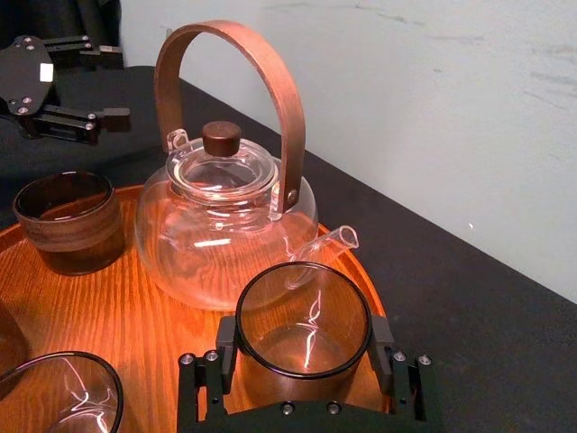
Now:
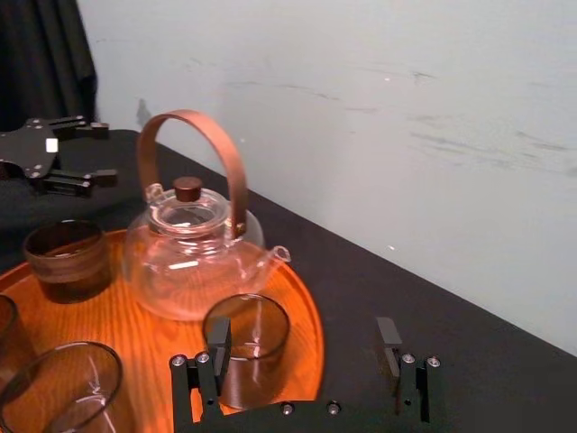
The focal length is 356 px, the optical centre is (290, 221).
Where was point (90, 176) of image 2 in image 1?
[95, 116]
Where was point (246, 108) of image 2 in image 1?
[294, 39]
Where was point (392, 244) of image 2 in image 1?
[474, 222]
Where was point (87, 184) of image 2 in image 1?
[90, 126]
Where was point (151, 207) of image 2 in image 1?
[174, 161]
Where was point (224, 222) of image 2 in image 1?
[268, 187]
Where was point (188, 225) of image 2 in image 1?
[220, 188]
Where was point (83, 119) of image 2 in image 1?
[89, 41]
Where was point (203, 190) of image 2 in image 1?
[241, 141]
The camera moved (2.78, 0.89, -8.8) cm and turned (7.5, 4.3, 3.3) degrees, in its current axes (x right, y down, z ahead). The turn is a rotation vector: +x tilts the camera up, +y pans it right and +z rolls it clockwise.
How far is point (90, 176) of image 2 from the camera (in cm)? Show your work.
Same point in image 1: (95, 116)
Lens distortion: small
Corrected for the turn = (95, 116) rotated by (-7.5, -4.3, -3.3) degrees = (60, 174)
Shift in x = 60 - 90 = -30 px
Pixels from centre = 60 - 290 = -230 px
Depth = (focal length · move right - pixels from centre · move ahead) / shift = (356 · 2.78 - (-230) · (-8.8)) / (-30) = (989.68 - 2024) / (-30) = -1034.32 / (-30) = 34.5 cm
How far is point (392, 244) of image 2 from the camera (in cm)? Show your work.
Same point in image 1: (474, 222)
Lens distortion: small
Corrected for the turn = (474, 222) rotated by (-7.5, -4.3, -3.3) degrees = (444, 258)
Shift in x = 444 - 392 = 52 px
Pixels from centre = 444 - 290 = 154 px
Depth = (focal length · move right - pixels from centre · move ahead) / shift = (356 · 2.78 - 154 · (-8.8)) / 52 = (989.68 - (-1355.2)) / 52 = 2344.88 / 52 = 45.1 cm
